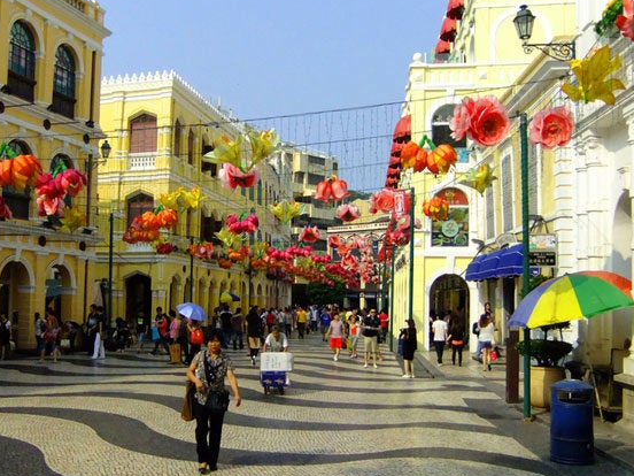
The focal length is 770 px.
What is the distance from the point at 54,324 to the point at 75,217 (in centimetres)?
343

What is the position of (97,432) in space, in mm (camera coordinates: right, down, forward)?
(-3149, 2788, 10914)

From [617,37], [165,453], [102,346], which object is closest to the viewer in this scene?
[165,453]

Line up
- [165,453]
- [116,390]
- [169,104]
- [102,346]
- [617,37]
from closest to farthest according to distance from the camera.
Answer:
[165,453]
[617,37]
[116,390]
[102,346]
[169,104]

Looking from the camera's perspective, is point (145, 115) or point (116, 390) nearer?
point (116, 390)

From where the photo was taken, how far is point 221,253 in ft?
142

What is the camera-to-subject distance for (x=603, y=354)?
1440cm

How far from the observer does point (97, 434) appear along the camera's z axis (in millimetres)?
10829

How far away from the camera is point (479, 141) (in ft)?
43.9

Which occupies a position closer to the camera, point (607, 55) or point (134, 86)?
point (607, 55)

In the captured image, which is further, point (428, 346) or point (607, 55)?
point (428, 346)

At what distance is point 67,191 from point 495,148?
13434mm

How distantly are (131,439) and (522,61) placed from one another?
1015 inches

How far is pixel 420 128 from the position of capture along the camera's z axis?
34006mm

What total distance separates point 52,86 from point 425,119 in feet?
51.5

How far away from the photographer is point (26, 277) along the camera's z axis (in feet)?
88.9

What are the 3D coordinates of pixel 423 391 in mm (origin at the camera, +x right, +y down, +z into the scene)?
(2379, 3452, 17654)

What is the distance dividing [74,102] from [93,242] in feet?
18.5

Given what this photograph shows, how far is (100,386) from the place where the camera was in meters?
16.5

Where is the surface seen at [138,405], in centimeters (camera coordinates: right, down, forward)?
(-319, 299, 1367)

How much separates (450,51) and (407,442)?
3400cm

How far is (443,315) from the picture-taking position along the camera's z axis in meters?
31.5

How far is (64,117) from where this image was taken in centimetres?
2828
